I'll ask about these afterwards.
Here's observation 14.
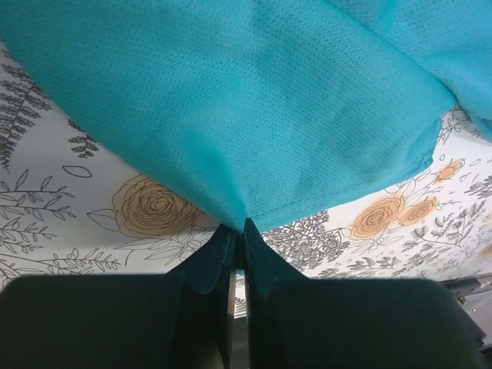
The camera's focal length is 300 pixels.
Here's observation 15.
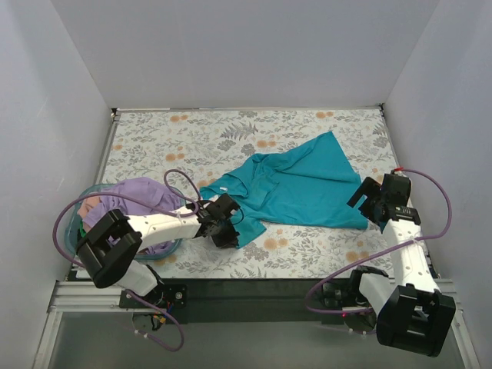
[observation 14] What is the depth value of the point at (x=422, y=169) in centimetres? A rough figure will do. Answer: 17 cm
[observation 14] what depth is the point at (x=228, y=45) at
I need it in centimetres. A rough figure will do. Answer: 9 cm
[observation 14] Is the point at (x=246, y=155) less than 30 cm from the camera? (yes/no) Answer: yes
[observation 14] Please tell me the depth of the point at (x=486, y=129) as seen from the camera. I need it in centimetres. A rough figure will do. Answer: 17 cm
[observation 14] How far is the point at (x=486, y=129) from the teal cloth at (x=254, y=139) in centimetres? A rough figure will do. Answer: 14 cm
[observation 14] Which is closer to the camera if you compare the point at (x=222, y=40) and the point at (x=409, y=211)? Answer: the point at (x=222, y=40)
